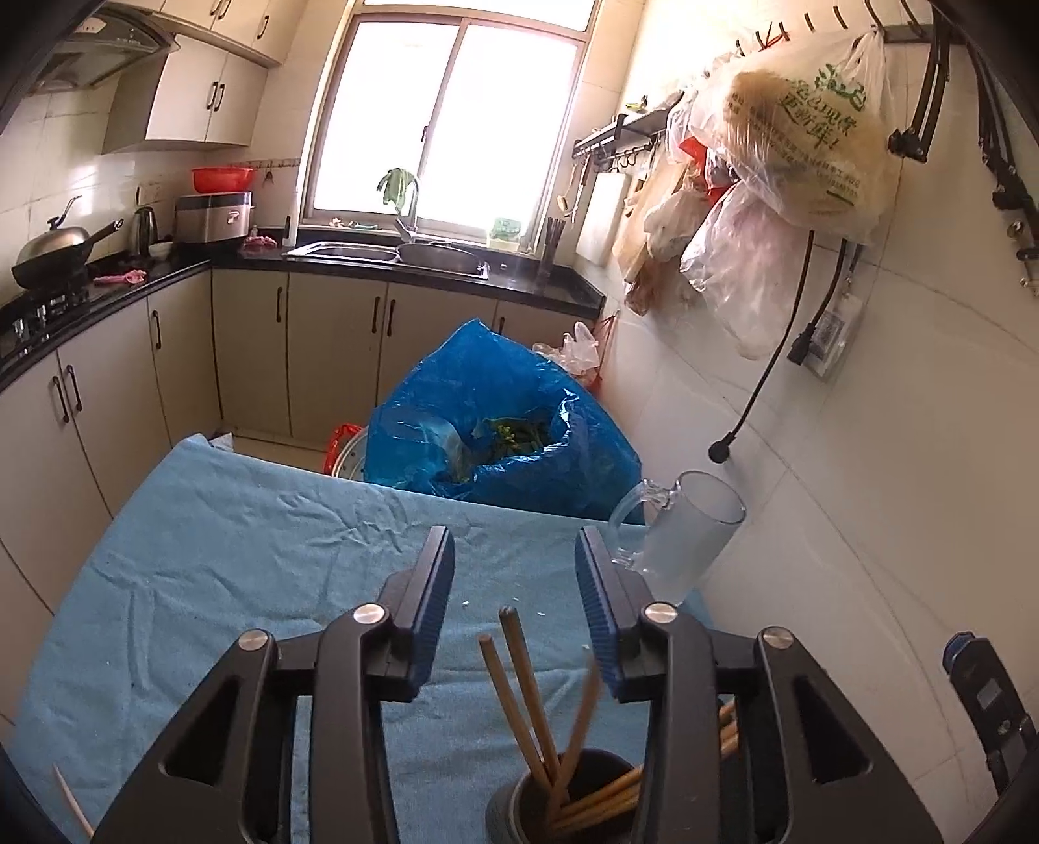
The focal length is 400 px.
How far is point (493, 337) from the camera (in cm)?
66.1
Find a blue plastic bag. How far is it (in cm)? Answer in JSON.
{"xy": [427, 437], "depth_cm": 66.3}
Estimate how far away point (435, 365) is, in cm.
63.5
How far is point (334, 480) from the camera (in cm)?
44.7
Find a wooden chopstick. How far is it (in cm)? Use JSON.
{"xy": [495, 669], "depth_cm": 13.4}
